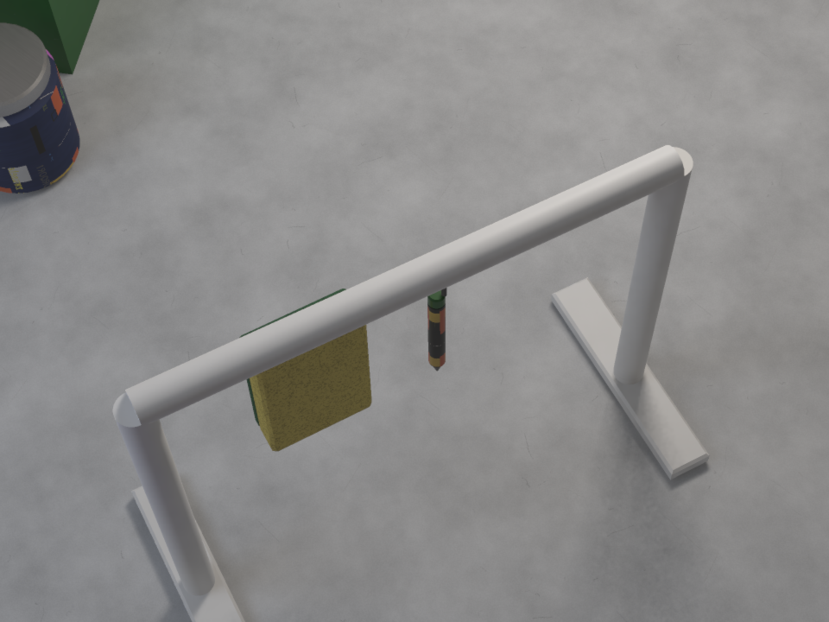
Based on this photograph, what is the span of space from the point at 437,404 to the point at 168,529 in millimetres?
246

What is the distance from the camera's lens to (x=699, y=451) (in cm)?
105.1

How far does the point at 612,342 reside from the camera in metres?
1.094

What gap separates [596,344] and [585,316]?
2.3 cm

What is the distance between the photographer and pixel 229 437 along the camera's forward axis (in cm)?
107.5

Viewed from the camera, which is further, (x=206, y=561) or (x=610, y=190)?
(x=206, y=561)

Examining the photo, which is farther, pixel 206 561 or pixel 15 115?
pixel 15 115

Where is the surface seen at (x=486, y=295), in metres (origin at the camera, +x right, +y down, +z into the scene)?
(0.052, -0.012, 1.129)

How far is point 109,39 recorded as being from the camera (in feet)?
4.120

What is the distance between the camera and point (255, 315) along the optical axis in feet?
3.687

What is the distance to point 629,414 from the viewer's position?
3.514ft

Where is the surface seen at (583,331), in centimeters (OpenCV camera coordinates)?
(11.9, 1.4, 109.9)

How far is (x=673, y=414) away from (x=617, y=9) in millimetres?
371

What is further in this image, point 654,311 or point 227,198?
point 227,198

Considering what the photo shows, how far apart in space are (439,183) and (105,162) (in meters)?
0.257

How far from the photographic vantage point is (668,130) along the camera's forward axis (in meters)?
1.201

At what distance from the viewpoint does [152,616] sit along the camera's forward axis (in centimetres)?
101.1
